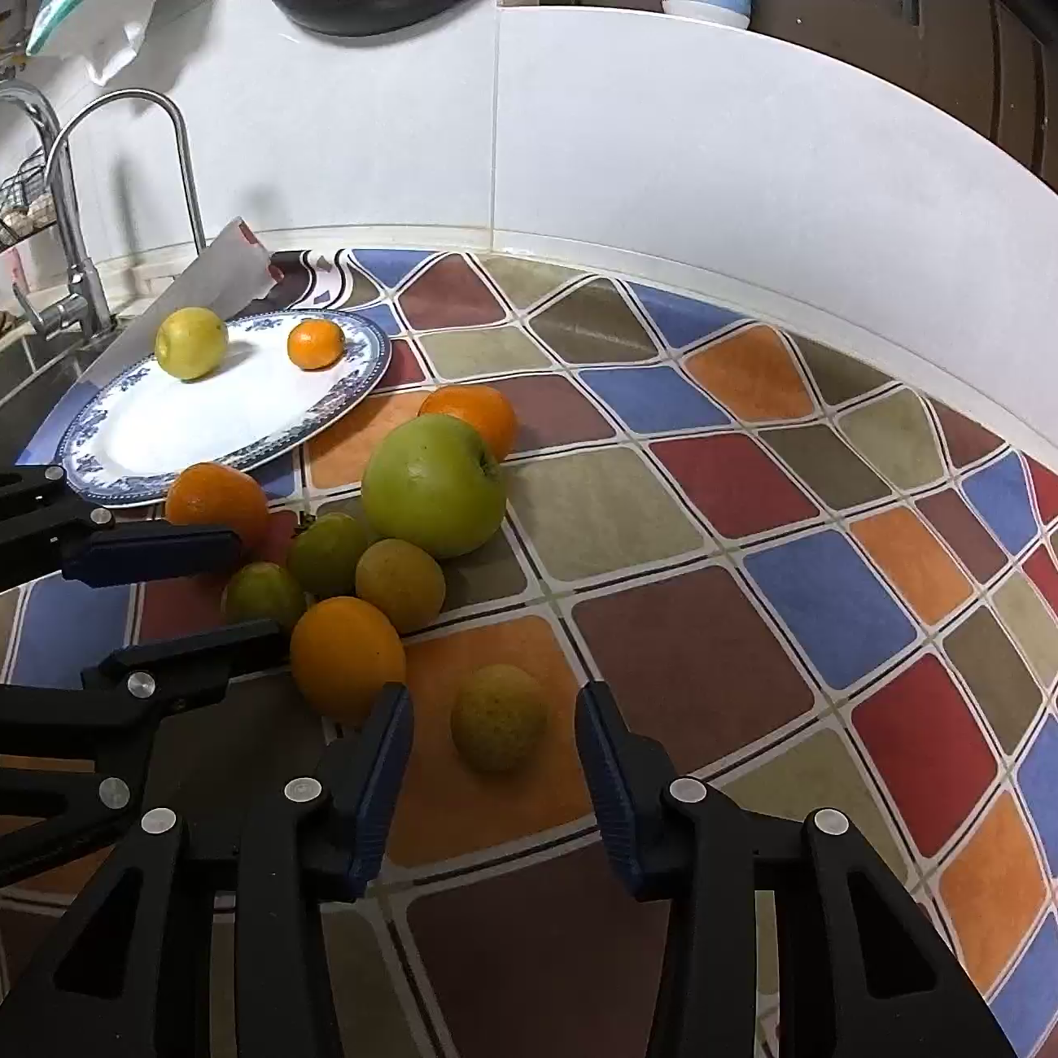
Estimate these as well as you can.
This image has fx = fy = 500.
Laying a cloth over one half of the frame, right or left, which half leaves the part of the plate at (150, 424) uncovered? Right.
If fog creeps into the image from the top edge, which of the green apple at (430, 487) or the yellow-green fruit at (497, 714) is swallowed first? The green apple.
